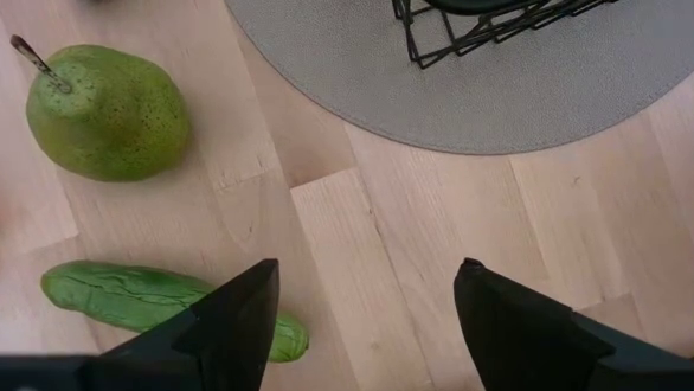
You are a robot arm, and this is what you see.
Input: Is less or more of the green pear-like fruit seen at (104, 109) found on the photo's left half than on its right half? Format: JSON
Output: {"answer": "more"}
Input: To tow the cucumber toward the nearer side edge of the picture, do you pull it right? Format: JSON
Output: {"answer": "no"}
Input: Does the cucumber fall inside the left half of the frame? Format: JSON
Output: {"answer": "yes"}
